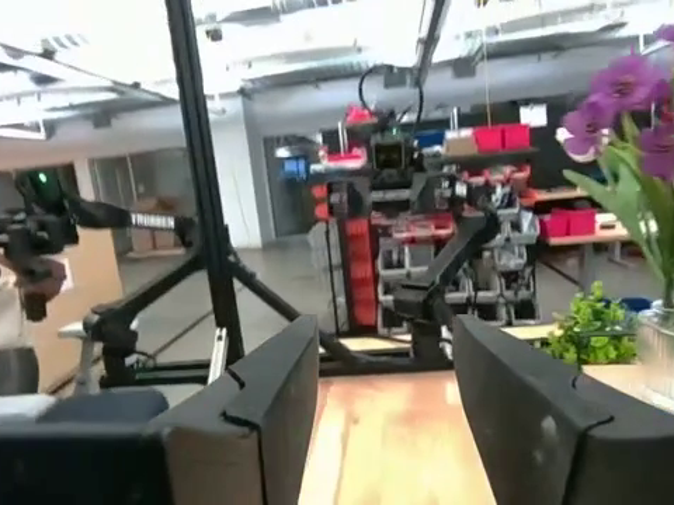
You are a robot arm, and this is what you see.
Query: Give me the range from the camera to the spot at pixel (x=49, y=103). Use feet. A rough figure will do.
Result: 16 feet
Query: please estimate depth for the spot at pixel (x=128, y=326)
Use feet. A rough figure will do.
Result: 3 feet
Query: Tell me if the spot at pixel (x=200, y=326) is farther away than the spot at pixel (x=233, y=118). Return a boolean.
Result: False
